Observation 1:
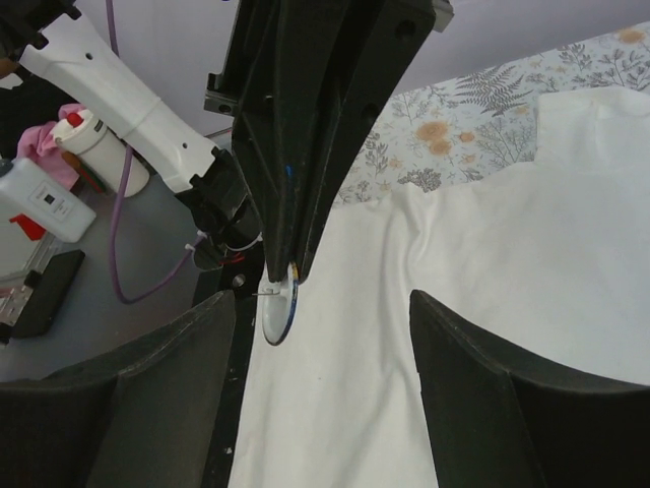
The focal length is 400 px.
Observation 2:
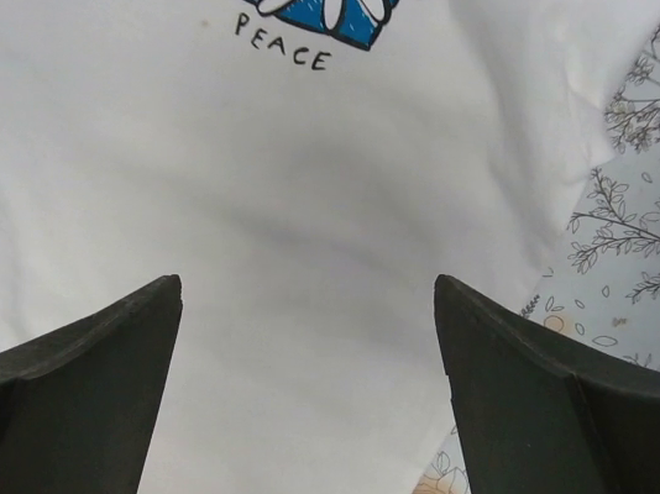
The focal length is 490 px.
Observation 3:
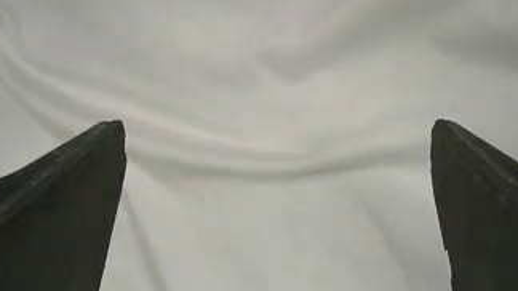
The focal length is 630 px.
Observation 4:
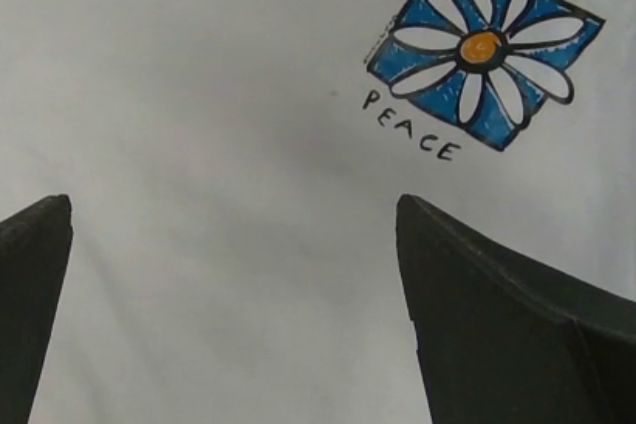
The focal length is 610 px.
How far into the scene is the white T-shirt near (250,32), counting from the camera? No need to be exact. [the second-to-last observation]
That's 36 centimetres.
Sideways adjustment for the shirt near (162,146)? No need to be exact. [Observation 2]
That's 7 centimetres left.
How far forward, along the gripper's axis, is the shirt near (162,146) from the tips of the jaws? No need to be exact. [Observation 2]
11 centimetres or so.
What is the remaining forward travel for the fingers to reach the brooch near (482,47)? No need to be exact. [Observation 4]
About 13 centimetres.
